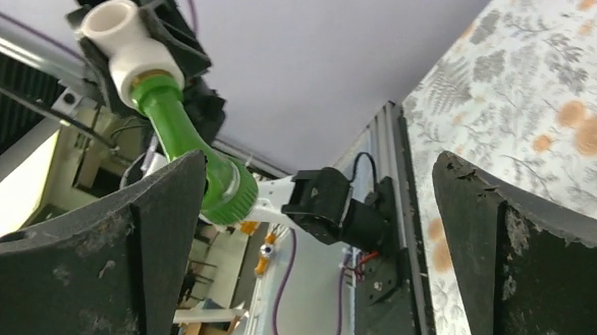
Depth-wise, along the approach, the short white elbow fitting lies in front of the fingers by 12.8 cm.
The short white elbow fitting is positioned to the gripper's left.
